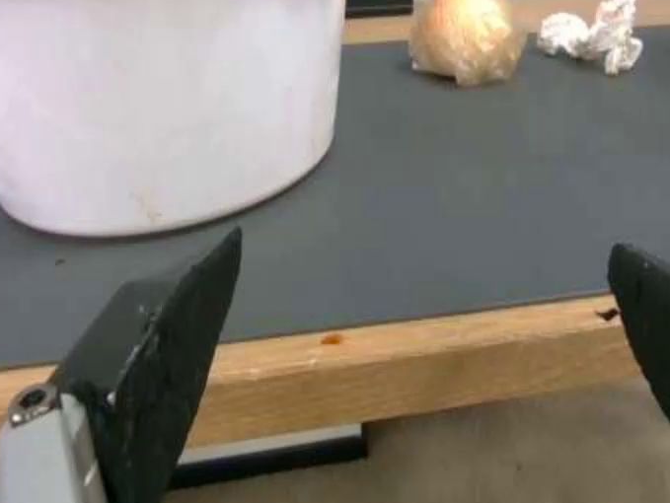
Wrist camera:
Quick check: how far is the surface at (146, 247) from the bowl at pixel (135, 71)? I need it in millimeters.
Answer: 61 mm
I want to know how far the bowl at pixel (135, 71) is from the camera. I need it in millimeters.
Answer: 192 mm
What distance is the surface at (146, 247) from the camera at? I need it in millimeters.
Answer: 226 mm
